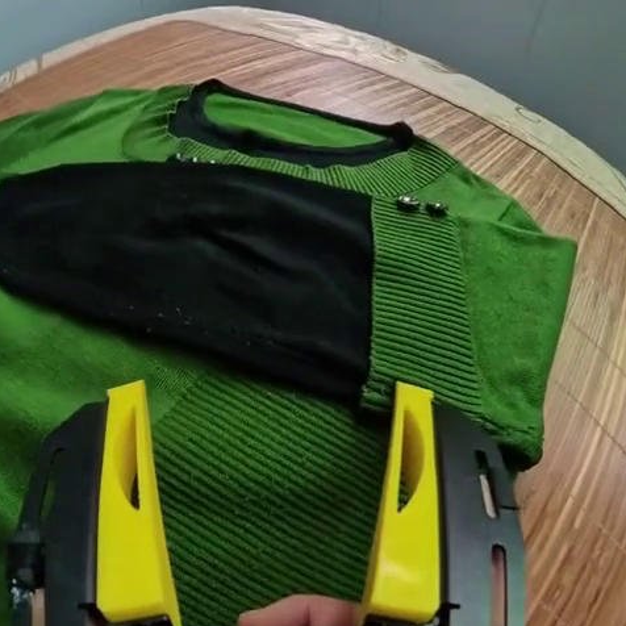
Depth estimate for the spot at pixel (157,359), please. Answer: Estimated at 190 millimetres.
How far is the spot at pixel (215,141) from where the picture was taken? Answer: 337 millimetres or so.
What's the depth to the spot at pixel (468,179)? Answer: The depth is 325 millimetres.
